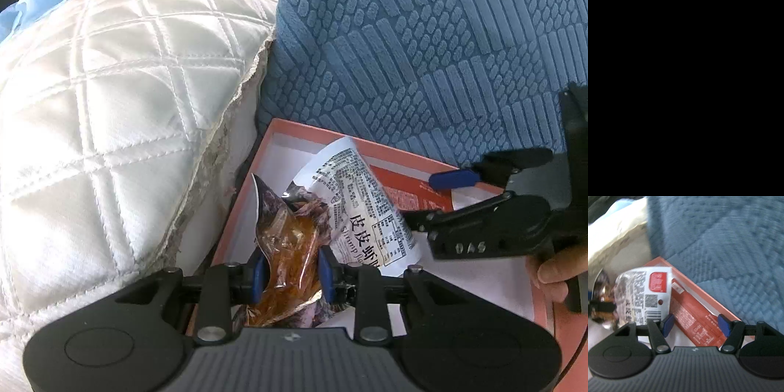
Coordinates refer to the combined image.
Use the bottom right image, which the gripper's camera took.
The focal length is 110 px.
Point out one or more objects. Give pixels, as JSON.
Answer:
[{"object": "red packet", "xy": [694, 321]}]

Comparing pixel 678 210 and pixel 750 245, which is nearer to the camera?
pixel 750 245

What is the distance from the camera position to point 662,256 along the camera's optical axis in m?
0.196

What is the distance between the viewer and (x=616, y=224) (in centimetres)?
13.5

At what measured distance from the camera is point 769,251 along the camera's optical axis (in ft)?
0.224

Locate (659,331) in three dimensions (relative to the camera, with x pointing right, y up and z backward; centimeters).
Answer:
(-2.0, -2.8, -7.7)

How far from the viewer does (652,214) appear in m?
0.139

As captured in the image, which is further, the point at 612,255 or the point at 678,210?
the point at 612,255

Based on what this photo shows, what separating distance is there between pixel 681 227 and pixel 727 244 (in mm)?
69

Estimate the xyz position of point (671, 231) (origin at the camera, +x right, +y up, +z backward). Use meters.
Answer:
(-0.024, 0.093, -0.148)

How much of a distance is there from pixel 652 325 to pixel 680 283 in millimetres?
98

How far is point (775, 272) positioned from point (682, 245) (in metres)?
0.123

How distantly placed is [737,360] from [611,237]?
8.56 inches

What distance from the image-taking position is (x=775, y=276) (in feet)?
0.243

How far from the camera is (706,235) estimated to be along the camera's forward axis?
0.112 metres

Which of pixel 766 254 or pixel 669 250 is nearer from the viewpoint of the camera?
pixel 766 254

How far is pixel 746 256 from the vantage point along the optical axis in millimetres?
91

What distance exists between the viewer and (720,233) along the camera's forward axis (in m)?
0.098
